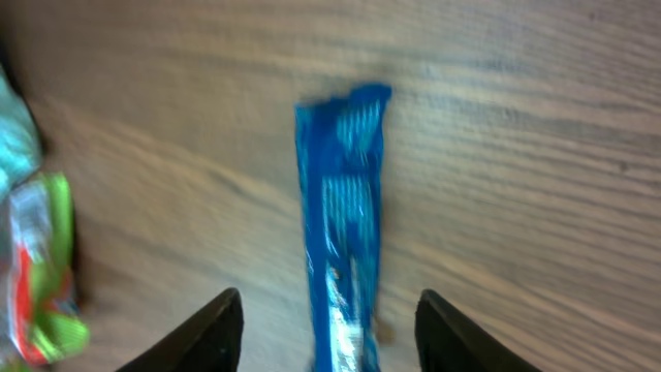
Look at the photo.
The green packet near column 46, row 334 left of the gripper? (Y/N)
Y.

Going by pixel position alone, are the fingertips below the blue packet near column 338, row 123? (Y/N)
Y.

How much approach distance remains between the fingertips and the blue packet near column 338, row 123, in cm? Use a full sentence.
The forward distance from the fingertips along the gripper's pointing direction to the blue packet near column 338, row 123 is 11.2 centimeters.

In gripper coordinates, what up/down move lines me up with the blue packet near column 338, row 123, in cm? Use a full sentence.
For the arm to point straight at the blue packet near column 338, row 123, its up/down shift in the gripper's own frame is 2.4 centimeters up.

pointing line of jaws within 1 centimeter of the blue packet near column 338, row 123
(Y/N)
N.

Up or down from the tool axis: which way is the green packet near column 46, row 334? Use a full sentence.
In the gripper's own frame, the vertical direction toward the green packet near column 46, row 334 is down.

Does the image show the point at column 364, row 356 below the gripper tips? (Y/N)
Y.

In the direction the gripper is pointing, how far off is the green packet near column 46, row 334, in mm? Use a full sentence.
The fingertips would come level with the green packet near column 46, row 334 after a forward move of 83 millimeters.

